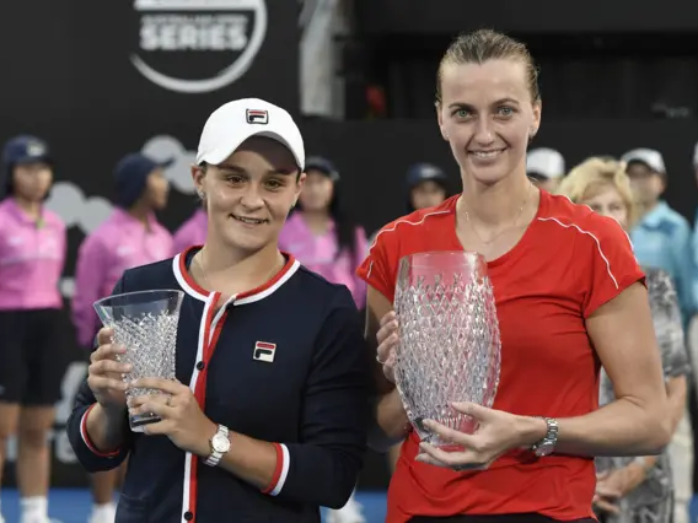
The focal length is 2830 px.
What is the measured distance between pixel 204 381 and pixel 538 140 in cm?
1120

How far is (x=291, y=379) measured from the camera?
4.73m

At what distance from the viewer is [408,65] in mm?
23794

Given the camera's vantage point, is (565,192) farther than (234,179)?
Yes

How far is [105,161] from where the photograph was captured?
1609 cm

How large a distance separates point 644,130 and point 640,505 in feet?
29.7

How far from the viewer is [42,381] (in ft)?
43.8

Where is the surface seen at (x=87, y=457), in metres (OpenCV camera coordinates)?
(-0.46, 0.34, 4.94)

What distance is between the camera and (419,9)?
21.2 meters

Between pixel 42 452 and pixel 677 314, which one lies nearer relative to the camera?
pixel 677 314

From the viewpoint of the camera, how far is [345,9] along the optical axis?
70.6 feet

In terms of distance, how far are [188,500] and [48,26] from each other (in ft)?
38.3

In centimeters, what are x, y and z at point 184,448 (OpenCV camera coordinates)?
(-26, 29, 444)

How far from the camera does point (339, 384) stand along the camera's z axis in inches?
189

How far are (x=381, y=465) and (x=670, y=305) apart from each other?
9228 millimetres

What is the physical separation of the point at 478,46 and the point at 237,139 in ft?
1.51

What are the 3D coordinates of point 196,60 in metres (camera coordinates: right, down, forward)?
(-0.86, -1.13, 15.93)

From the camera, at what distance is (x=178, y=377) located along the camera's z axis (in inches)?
186

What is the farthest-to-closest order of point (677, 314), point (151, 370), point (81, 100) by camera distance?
point (81, 100)
point (677, 314)
point (151, 370)

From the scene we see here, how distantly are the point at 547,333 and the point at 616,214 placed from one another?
2880 millimetres

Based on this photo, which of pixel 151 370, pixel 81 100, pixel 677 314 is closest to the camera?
pixel 151 370

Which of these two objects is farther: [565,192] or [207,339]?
[565,192]

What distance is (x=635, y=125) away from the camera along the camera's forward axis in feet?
52.2
